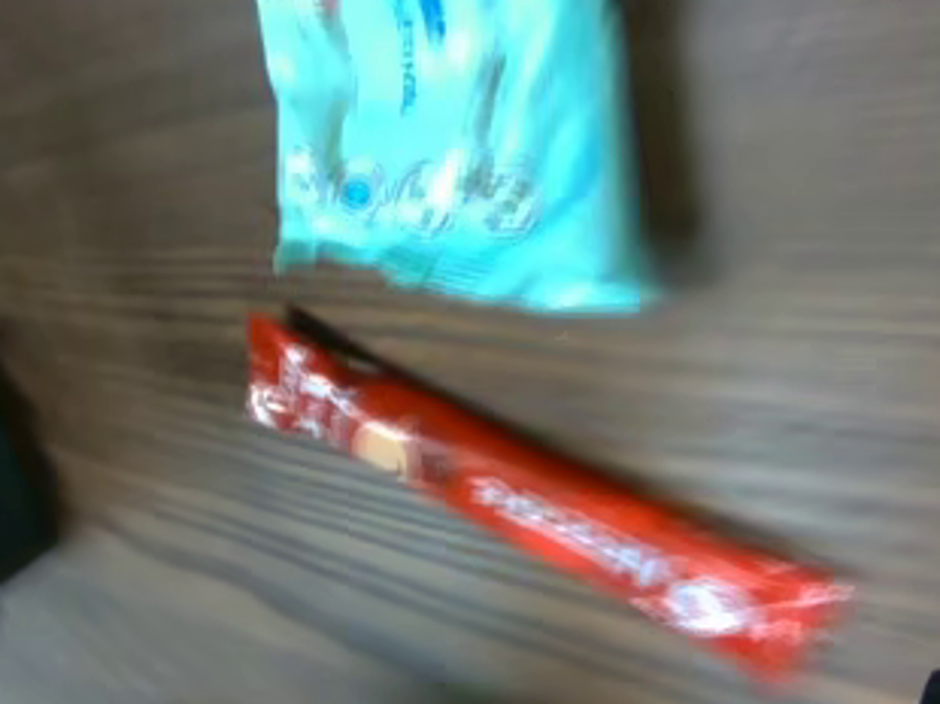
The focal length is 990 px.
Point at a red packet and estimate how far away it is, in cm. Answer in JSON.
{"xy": [744, 599], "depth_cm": 21.0}
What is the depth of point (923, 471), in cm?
18.2
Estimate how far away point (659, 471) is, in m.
0.217
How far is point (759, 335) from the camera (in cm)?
18.8
